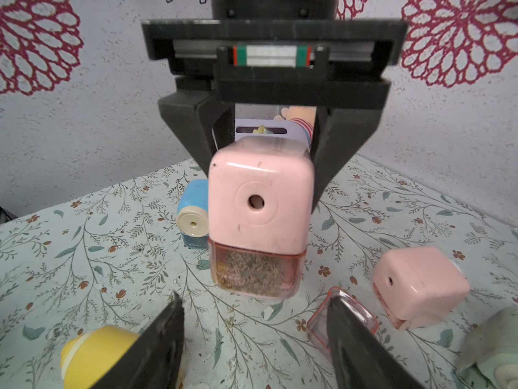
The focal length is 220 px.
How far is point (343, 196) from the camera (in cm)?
43.6
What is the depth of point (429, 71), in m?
0.430
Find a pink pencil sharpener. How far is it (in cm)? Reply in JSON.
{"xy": [422, 285], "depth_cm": 21.0}
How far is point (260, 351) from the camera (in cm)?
23.6
